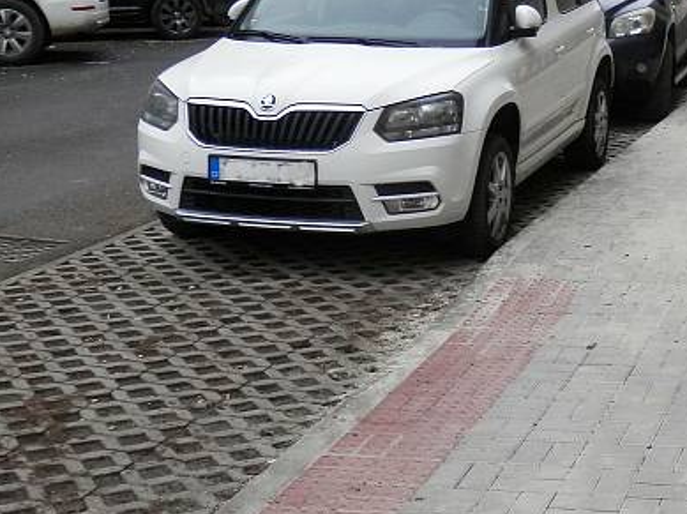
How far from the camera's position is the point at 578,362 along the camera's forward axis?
6104 mm

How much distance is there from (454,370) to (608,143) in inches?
237

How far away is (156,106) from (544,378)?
3.14 meters

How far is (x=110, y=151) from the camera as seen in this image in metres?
11.7

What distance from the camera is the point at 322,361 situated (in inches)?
254

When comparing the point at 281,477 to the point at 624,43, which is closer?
the point at 281,477

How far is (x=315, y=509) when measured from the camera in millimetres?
4759

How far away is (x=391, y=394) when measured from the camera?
5827 mm

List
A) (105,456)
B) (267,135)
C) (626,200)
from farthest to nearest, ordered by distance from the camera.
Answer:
(626,200)
(267,135)
(105,456)

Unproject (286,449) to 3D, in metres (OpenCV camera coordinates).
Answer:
(-0.21, 0.71, 5.38)

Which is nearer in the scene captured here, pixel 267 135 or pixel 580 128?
pixel 267 135

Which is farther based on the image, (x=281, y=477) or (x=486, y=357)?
(x=486, y=357)

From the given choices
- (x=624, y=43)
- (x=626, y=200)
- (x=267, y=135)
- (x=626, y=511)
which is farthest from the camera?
(x=624, y=43)

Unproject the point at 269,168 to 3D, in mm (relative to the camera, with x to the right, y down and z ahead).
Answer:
(-385, -463, 7582)

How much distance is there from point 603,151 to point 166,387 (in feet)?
18.5

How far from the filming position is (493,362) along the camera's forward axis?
617cm

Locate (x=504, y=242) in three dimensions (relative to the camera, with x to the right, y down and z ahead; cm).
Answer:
(96, -8, 853)

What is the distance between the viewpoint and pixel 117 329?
6.96 m

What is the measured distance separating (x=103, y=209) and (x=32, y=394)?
366cm

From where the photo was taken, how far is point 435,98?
7648mm

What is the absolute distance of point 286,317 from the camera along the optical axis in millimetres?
7127

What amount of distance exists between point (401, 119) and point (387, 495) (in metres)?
3.14

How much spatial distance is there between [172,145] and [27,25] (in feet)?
33.5
